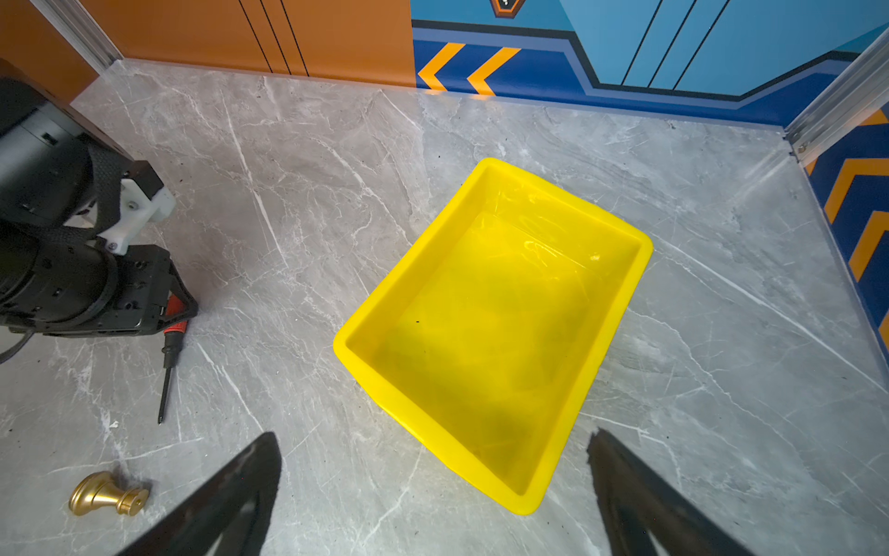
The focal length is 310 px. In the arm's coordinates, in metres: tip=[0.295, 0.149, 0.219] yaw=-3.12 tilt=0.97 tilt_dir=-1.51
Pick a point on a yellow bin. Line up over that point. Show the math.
Yellow bin: pixel (473, 344)
Where the gripper would land: (442, 450)
Offset right in the image: about 0.032 m
Offset up in the image: about 0.088 m
Image right, in the arm's axes = (cos(yaw), sin(yaw)) = (cos(-3.12), sin(-3.12)) = (-1.000, -0.022)
Image up, in the arm's axes = (-sin(yaw), cos(yaw)) = (0.022, -1.000)
Move = offset right * image right + offset up * image up = 0.032 * (-1.000, -0.022) + 0.088 * (0.022, -1.000) = (-0.030, -0.089) m
New position = tip + move = (0.295, 0.149) + (-0.030, -0.089) = (0.265, 0.060) m
Distance to move = sqrt((-0.030)^2 + (-0.089)^2) = 0.094 m
Lined up before moving (within 0.02 m)? 0.094 >= 0.02, so no
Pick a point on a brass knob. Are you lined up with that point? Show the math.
Brass knob: pixel (97, 493)
Where the gripper would land: (442, 450)
Offset right in the image: about -0.285 m
Offset up in the image: about -0.026 m
Image right, in the arm's axes = (cos(yaw), sin(yaw)) = (cos(-3.12), sin(-3.12)) = (-1.000, -0.022)
Image up, in the arm's axes = (-sin(yaw), cos(yaw)) = (0.022, -1.000)
Move = offset right * image right + offset up * image up = -0.285 * (-1.000, -0.022) + (-0.026) * (0.022, -1.000) = (0.284, 0.032) m
New position = tip + move = (0.295, 0.149) + (0.284, 0.032) = (0.579, 0.181) m
Distance to move = sqrt(0.284^2 + 0.032^2) = 0.286 m
Lined up (within 0.02 m)? 0.286 >= 0.02, so no
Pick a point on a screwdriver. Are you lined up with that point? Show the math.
Screwdriver: pixel (174, 332)
Where the gripper would land: (442, 450)
Offset right in the image: about -0.276 m
Offset up in the image: about 0.103 m
Image right, in the arm's axes = (cos(yaw), sin(yaw)) = (cos(-3.12), sin(-3.12)) = (-1.000, -0.022)
Image up, in the arm's axes = (-sin(yaw), cos(yaw)) = (0.022, -1.000)
Move = offset right * image right + offset up * image up = -0.276 * (-1.000, -0.022) + 0.103 * (0.022, -1.000) = (0.278, -0.097) m
New position = tip + move = (0.295, 0.149) + (0.278, -0.097) = (0.573, 0.052) m
Distance to move = sqrt(0.278^2 + (-0.097)^2) = 0.294 m
Lined up (within 0.02 m)? 0.294 >= 0.02, so no
